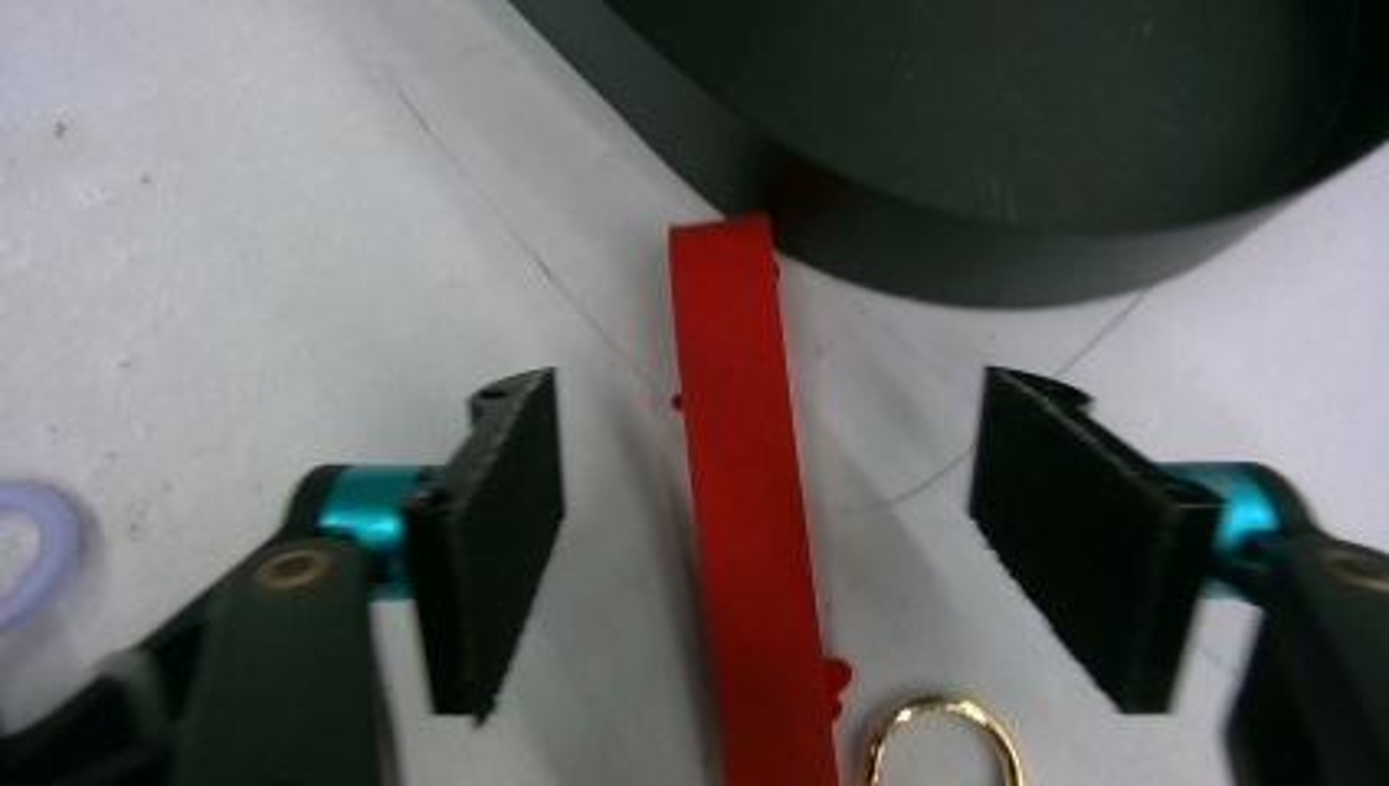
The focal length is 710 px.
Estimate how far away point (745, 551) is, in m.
0.101
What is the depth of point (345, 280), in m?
0.124
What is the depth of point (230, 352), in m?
0.121
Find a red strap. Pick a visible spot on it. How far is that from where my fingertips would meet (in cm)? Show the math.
Where the fingertips would meet: pixel (750, 433), depth: about 11.2 cm
Red strap: pixel (735, 388), depth: about 10.6 cm
Ahead = object depth - fingertip depth = 10.6 - 11.2 = -0.6 cm
Right of the fingertips: about -0.3 cm
Down from the fingertips: about -0.7 cm
Straight-line distance = sqrt(ahead^2 + right^2 + down^2) = sqrt((-0.6)^2 + (-0.3)^2 + (-0.7)^2) = 1.0 cm
